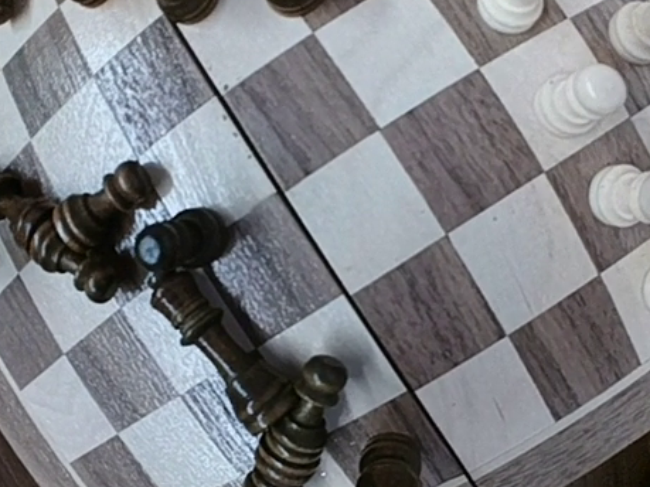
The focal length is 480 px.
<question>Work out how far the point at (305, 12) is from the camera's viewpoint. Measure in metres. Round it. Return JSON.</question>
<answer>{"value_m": 0.11}</answer>
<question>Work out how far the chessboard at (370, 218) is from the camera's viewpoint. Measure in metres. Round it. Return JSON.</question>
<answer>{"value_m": 0.12}</answer>
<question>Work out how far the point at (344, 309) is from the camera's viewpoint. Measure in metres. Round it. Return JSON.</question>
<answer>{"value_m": 0.12}</answer>
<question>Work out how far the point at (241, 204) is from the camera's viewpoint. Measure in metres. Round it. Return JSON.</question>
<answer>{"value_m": 0.12}</answer>
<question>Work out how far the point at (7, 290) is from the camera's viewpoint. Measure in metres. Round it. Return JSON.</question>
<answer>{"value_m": 0.14}</answer>
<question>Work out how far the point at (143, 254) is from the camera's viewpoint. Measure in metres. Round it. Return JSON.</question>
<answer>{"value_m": 0.10}</answer>
